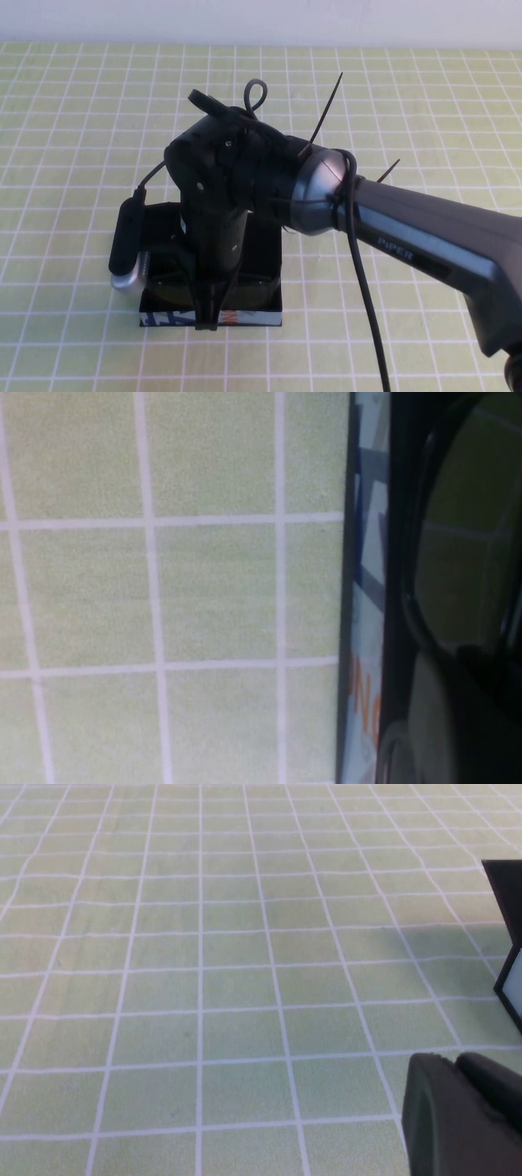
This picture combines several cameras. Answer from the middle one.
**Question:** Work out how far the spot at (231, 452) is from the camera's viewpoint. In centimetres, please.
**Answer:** 16.3 centimetres

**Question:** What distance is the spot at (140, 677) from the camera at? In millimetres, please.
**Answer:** 181 millimetres

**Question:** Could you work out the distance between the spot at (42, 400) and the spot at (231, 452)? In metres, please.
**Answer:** 0.054 metres

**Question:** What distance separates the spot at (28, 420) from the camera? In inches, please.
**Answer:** 6.2 inches

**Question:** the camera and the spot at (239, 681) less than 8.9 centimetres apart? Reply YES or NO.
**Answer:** NO

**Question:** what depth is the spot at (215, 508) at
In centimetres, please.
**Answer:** 16.7 centimetres

